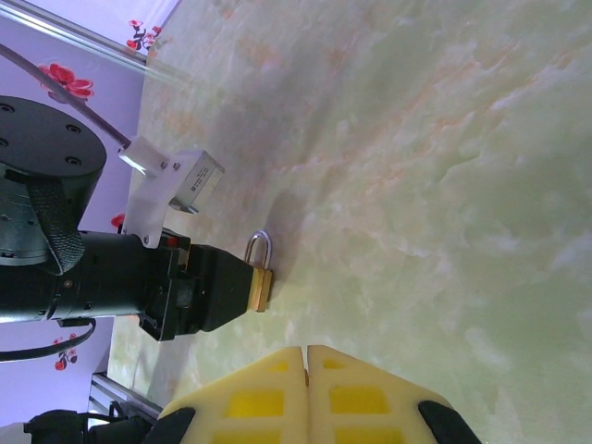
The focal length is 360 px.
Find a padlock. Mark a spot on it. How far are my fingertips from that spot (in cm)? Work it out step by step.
Where the fingertips would meet: at (305, 363), depth: about 9.3 cm
Padlock: at (262, 281), depth: about 31.9 cm
Ahead = object depth - fingertip depth = 31.9 - 9.3 = 22.6 cm
Right of the fingertips: about -3.4 cm
Down from the fingertips: about 1.6 cm
Total distance = sqrt(ahead^2 + right^2 + down^2) = sqrt(22.6^2 + (-3.4)^2 + 1.6^2) = 22.9 cm
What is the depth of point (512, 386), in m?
0.17
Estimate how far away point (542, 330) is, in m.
0.17
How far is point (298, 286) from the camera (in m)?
0.30
